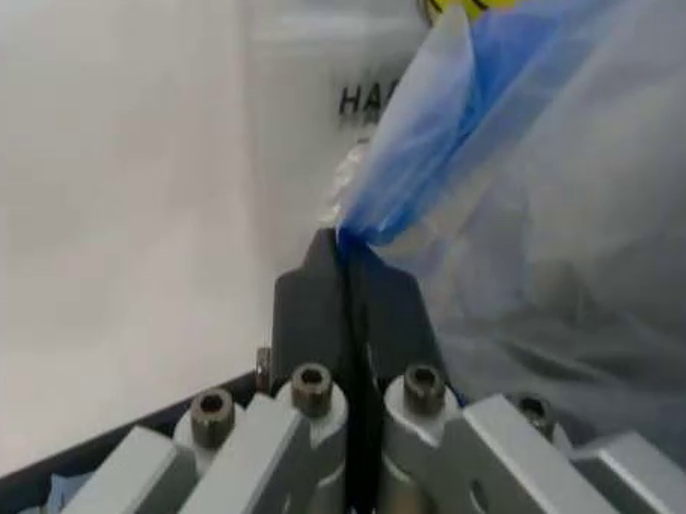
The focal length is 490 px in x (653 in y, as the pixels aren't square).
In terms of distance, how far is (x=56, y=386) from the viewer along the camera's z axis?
402 mm

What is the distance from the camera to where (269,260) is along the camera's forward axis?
13.99 inches

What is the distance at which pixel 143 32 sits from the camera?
0.29 m

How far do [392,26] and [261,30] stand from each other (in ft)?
0.27

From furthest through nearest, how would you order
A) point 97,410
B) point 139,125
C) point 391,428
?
point 97,410
point 139,125
point 391,428

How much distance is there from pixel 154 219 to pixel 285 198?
0.11 meters

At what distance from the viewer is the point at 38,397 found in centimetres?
40.0

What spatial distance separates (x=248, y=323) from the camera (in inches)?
18.36

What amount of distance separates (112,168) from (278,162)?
11.6 cm

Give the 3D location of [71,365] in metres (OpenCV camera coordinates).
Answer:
(-0.233, 0.070, 0.398)

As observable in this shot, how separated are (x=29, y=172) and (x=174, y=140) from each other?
0.311 feet

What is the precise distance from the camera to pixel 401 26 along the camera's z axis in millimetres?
307

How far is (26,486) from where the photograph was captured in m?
0.45

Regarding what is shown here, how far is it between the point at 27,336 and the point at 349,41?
0.979 ft

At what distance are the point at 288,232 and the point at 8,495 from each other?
1.165ft

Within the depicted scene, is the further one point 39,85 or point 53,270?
point 53,270

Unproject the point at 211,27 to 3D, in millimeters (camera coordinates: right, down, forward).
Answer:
(-84, -110, 306)

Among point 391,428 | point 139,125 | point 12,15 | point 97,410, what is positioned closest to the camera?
point 391,428

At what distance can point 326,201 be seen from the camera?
34.7cm

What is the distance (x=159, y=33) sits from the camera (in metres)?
0.29

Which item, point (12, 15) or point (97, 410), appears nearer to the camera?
point (12, 15)

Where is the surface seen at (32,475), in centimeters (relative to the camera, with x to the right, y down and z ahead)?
(-30.1, 15.9, 44.4)

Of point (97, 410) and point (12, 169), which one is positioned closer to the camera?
point (12, 169)
